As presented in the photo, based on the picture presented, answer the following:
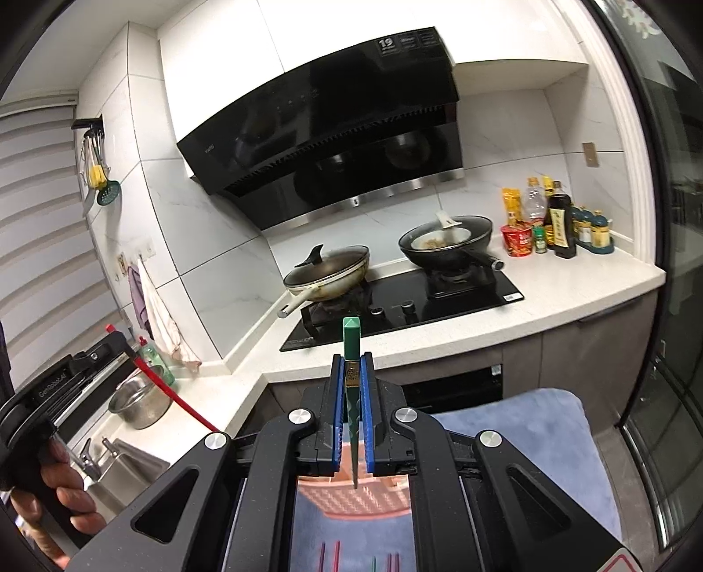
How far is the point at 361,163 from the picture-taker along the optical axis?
0.89 metres

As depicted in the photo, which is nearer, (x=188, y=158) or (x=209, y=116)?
(x=209, y=116)

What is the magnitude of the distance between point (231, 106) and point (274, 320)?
84.2 centimetres

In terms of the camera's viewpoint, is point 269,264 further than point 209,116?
Yes

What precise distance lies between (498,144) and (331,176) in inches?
27.65

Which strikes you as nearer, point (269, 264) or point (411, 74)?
point (411, 74)

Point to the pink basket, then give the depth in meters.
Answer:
(352, 498), 0.297 meters

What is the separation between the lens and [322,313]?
38.01 inches

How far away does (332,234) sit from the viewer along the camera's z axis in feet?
3.83

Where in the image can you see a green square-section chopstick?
(352, 395)

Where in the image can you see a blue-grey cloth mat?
(527, 449)

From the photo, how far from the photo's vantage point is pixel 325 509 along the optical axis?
1.106ft

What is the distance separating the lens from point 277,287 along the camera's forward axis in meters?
1.23

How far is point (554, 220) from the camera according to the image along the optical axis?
2.379 ft

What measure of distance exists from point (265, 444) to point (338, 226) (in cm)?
113.7

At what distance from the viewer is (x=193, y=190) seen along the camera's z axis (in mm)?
792

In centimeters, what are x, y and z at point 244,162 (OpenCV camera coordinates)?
(-35.6, -43.4, 75.8)

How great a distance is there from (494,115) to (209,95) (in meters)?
1.07

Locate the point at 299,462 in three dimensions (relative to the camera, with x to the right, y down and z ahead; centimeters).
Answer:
(-1.4, 4.4, 6.2)

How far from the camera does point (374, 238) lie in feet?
3.74
